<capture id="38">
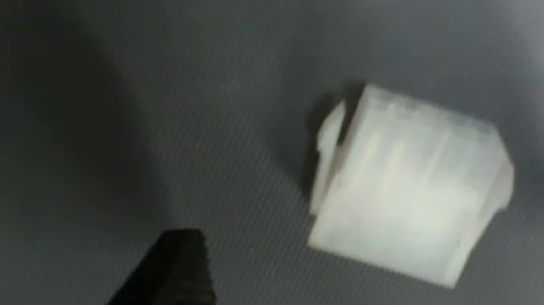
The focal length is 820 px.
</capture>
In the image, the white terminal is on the right.
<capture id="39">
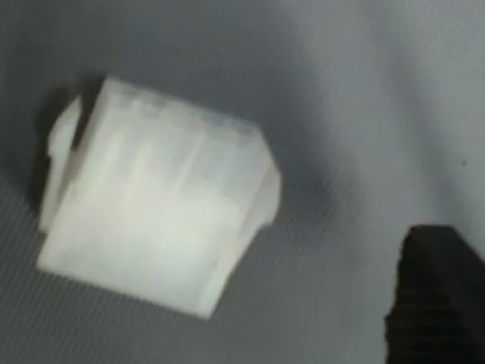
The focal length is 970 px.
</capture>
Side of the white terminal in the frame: left.
